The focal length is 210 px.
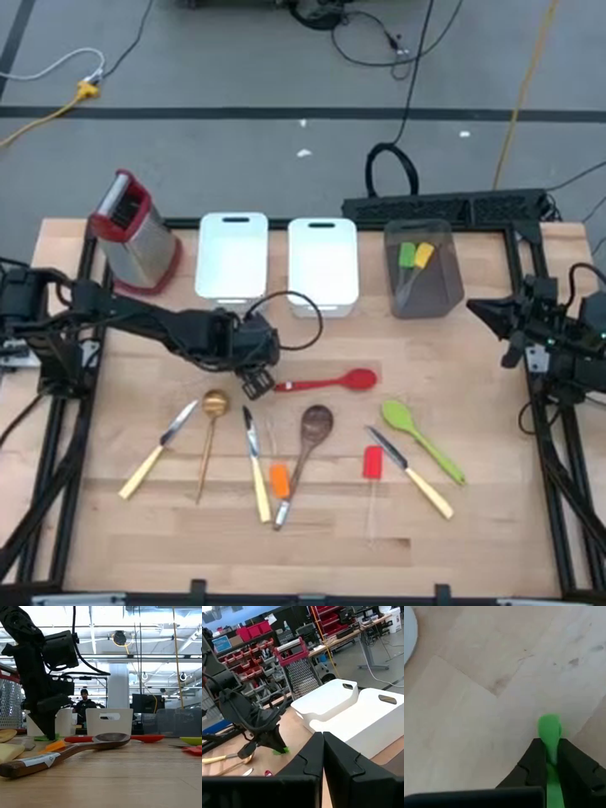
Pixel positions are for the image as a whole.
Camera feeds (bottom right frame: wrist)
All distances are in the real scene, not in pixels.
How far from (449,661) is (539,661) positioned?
4.0 cm

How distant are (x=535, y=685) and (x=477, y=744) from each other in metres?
0.04

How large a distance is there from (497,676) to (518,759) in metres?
0.04

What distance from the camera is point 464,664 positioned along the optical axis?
95mm

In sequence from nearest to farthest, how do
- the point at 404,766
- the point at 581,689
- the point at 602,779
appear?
the point at 602,779, the point at 581,689, the point at 404,766

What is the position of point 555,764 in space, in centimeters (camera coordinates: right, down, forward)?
(2.2, 2.5, 8.8)

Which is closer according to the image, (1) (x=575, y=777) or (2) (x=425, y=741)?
(1) (x=575, y=777)

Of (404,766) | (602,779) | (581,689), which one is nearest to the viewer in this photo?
(602,779)

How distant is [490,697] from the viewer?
0.306ft

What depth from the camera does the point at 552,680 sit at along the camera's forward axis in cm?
8.6

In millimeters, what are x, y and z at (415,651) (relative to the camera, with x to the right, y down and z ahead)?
(-40, -25, 100)

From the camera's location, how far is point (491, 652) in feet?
0.30

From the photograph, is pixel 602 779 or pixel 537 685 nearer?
pixel 602 779

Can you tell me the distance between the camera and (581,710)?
0.08m

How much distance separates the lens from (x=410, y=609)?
9.8cm

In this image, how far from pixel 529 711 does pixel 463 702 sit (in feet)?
0.10

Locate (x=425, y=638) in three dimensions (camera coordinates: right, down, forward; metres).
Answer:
(-0.035, -0.030, 0.098)

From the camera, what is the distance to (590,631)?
0.08 metres

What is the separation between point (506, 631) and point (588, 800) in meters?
0.07

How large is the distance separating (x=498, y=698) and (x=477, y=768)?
34 millimetres

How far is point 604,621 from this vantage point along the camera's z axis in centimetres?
7.9

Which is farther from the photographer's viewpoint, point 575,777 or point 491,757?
point 491,757

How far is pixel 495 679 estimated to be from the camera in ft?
0.30
